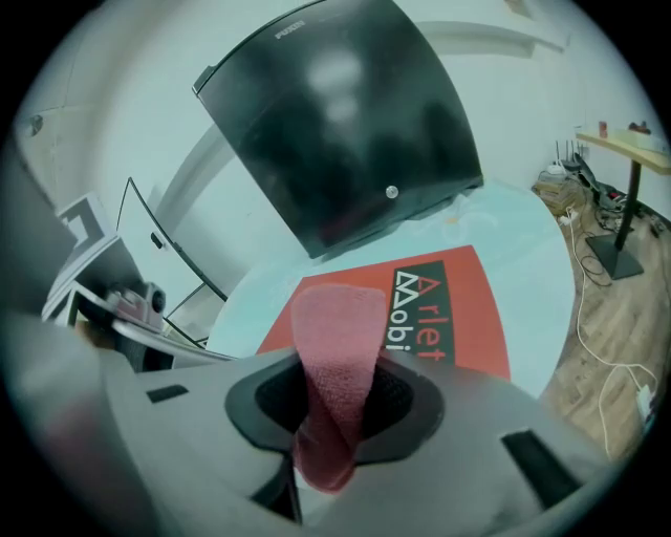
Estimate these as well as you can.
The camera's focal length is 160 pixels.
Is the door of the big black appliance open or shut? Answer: Shut
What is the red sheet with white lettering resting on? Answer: The red sheet is resting on the pale, light-blue tabletop.
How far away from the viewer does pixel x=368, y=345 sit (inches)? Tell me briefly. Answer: That's 2.8 inches.
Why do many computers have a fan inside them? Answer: The fan moves air through the computer to carry heat away from its parts.
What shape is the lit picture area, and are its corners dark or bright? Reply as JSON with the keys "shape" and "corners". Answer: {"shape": "round", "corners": "dark"}
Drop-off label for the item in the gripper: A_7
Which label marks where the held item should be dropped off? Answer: The held item should be dropped off at A_7.
